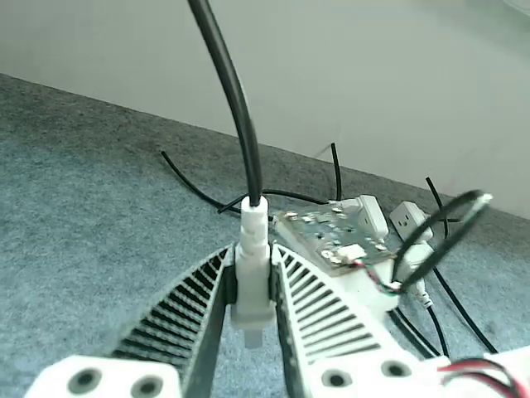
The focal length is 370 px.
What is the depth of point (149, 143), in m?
0.376
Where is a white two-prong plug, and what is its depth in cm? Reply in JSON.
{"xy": [252, 286], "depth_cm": 12.9}
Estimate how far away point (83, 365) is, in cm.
7.4
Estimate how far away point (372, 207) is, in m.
0.390
